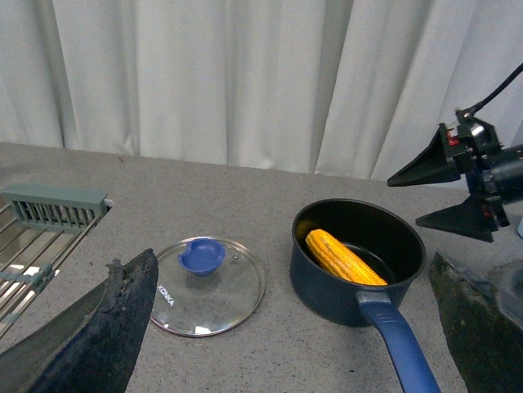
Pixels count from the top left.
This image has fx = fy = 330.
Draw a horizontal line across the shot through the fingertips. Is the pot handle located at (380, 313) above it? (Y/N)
N
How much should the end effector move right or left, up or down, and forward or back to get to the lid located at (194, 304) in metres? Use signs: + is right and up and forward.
-0.094, -0.254, 0.214
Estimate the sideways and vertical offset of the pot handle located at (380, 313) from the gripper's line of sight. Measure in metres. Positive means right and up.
0.107, -0.187
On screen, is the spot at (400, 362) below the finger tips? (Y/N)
Y
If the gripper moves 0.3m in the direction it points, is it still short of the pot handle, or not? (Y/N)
N
